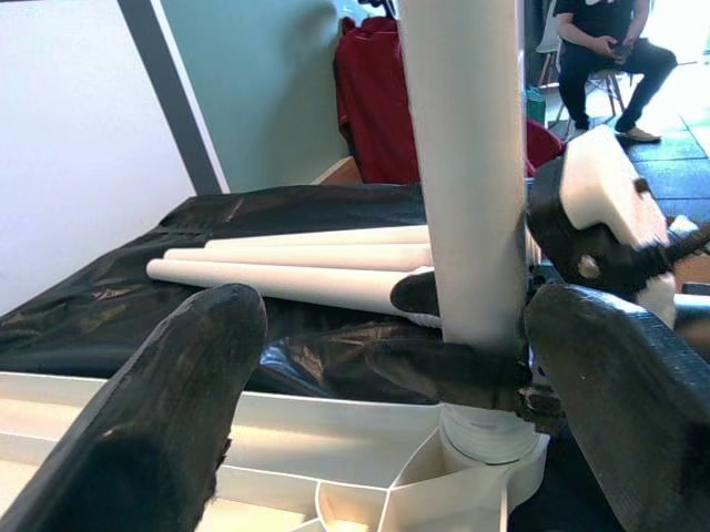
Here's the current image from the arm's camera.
Tell me how far into the scene the surface at [71, 129] sits, measured from the camera. Report lengths in centimeters. No need to be exact.
Answer: Around 70 cm
What's the depth to the surface at [343, 251] in centimeters? No need to be exact.
Answer: Around 43 cm
Find the real distance, not the image one, between the surface at [102, 78] and the surface at [343, 251]. Report lengths in centimeters. No need to be exact.
Answer: Around 61 cm
Of the surface at [143, 89] and the surface at [203, 228], which is a longer way from the camera?
Answer: The surface at [143, 89]
Please report the distance between the lens and the surface at [577, 361]. Report lengths in centimeters. No need to be exact.
Answer: Around 8 cm
Which has more distance from the camera: the surface at [634, 507] or the surface at [102, 78]?
Answer: The surface at [102, 78]
how far is it the surface at [634, 507] to the surface at [203, 228]
Report lengths in centimeters. No need to be exact.
Answer: Around 68 cm
Straight-line distance, the surface at [71, 129] to the surface at [143, 89] in centimeters? No need to be exact.
Answer: Around 17 cm
